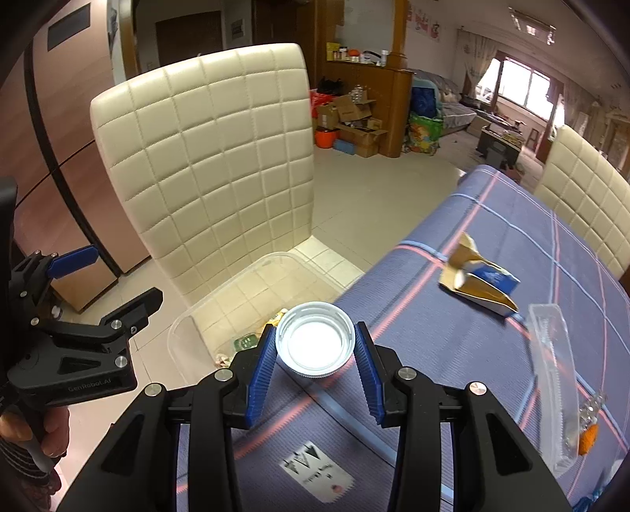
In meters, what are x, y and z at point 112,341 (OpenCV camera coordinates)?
(-0.107, 0.039, 0.091)

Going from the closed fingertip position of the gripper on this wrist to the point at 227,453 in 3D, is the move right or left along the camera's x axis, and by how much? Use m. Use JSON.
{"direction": "left", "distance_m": 0.023}

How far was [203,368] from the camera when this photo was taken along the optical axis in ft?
1.207

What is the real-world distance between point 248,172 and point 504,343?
1.532ft

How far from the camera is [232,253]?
51.7 cm

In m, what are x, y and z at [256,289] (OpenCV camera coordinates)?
(-0.107, 0.040, 0.437)

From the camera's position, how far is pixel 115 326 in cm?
9.6

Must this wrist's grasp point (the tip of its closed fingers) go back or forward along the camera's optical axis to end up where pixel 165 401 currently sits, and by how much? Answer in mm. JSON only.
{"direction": "back", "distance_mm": 70}

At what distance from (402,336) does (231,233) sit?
0.413 m

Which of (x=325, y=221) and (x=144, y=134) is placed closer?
(x=144, y=134)

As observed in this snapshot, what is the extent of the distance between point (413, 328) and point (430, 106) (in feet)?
8.875

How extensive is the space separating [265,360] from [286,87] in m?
0.454

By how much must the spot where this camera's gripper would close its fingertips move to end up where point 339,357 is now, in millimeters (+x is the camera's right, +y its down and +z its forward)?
(11, 9, -13)

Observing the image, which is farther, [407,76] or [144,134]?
[407,76]

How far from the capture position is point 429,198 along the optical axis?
165.0 cm

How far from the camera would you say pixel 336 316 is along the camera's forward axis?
12.6 cm

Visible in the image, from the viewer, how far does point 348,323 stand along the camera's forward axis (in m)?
0.122

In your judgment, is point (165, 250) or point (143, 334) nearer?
point (165, 250)

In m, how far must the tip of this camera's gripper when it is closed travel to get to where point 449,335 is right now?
0.117

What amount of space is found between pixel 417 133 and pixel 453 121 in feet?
4.302

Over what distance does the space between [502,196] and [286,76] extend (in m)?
0.443

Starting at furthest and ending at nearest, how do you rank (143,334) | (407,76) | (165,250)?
1. (407,76)
2. (143,334)
3. (165,250)

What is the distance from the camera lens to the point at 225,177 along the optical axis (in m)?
0.398

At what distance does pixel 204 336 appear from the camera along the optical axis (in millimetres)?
386

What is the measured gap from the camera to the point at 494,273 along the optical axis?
0.181 metres

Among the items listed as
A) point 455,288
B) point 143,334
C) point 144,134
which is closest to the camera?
point 455,288

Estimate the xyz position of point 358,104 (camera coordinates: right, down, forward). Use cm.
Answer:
(37.6, -140.0, 172.0)
